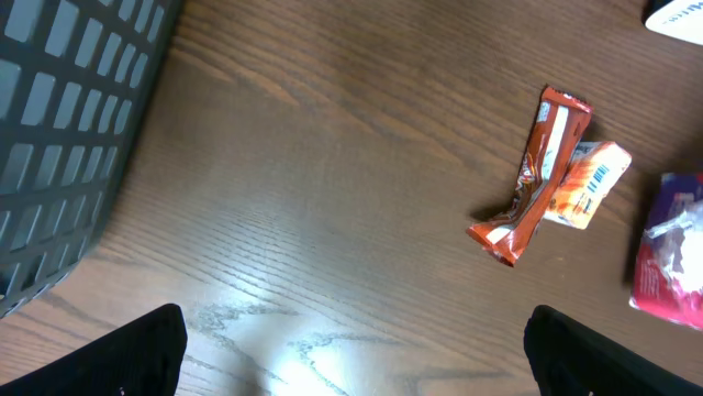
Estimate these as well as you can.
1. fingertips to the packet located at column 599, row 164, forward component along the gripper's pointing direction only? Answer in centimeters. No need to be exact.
Roughly 21 cm
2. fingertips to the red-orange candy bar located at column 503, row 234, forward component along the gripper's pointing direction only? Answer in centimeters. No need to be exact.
Roughly 20 cm
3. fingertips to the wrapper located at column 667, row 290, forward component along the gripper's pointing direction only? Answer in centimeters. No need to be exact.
Roughly 17 cm
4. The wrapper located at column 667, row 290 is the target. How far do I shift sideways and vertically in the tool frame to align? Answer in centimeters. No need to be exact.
Right: 27 cm / down: 14 cm
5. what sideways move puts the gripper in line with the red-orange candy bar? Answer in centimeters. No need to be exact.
Right: 13 cm
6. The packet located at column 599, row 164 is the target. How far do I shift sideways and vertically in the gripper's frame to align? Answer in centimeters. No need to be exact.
Right: 21 cm / down: 3 cm
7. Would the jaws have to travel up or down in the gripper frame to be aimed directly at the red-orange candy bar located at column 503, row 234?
Down
